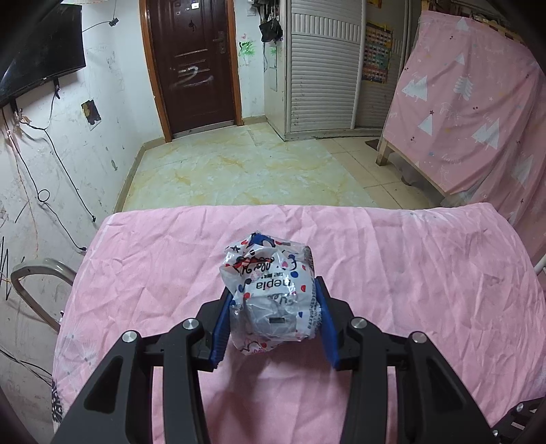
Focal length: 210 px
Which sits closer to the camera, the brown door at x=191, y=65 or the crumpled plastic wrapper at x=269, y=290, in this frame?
the crumpled plastic wrapper
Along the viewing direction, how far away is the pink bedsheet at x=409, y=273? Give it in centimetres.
14.3 centimetres
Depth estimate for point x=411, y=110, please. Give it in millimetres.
1082 millimetres
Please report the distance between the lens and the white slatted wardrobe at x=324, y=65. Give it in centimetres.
133.5 centimetres
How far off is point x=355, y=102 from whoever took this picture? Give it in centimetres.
169.0 centimetres
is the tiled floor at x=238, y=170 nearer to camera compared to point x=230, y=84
yes
